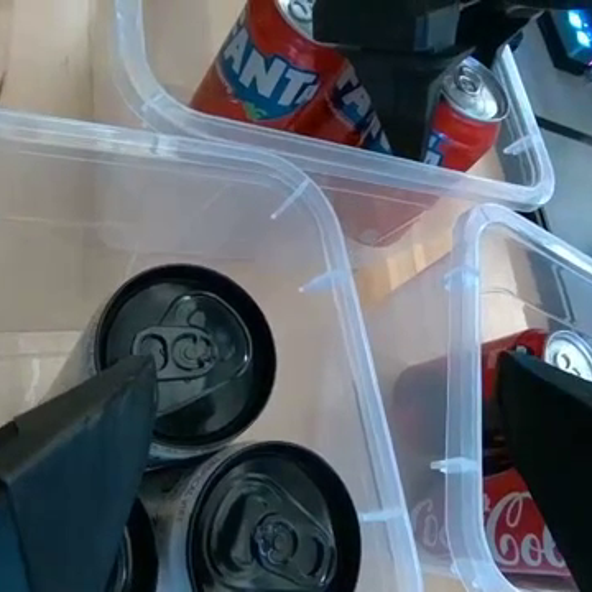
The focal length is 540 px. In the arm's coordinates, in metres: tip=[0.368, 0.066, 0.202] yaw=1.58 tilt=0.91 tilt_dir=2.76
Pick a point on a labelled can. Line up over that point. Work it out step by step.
Labelled can: at (180, 314)
Spot straight below the gripper: (231, 435)
Error right in the image ≈ -0.020 m
Error up in the image ≈ 0.032 m
Image right, in the arm's axes = (cos(yaw), sin(yaw)) = (cos(1.58), sin(1.58)) = (-0.009, 1.000)
Image up, in the arm's axes = (-sin(yaw), cos(yaw)) = (-1.000, -0.009)
Move = error right · image right + error up · image up = -0.020 · (-0.009, 1.000) + 0.032 · (-1.000, -0.009) = (-0.032, -0.020) m
Target = tip + move = (0.368, 0.066) + (-0.032, -0.020) = (0.336, 0.046) m
Length of the move = √((-0.032)² + (-0.020)²) = 0.038 m
Lined up before the move (within 0.02 m)? 0.038 ≥ 0.02, so no
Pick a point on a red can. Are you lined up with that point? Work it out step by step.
Red can: at (272, 71)
Spot straight below the gripper: (231, 435)
Error right in the image ≈ 0.035 m
Error up in the image ≈ 0.220 m
Image right, in the arm's axes = (cos(yaw), sin(yaw)) = (cos(1.58), sin(1.58)) = (-0.009, 1.000)
Image up, in the arm's axes = (-sin(yaw), cos(yaw)) = (-1.000, -0.009)
Move = error right · image right + error up · image up = 0.035 · (-0.009, 1.000) + 0.220 · (-1.000, -0.009) = (-0.220, 0.033) m
Target = tip + move = (0.368, 0.066) + (-0.220, 0.033) = (0.148, 0.099) m
Length of the move = √((-0.220)² + 0.033²) = 0.222 m
Lined up (within 0.02 m)? 0.222 ≥ 0.02, so no
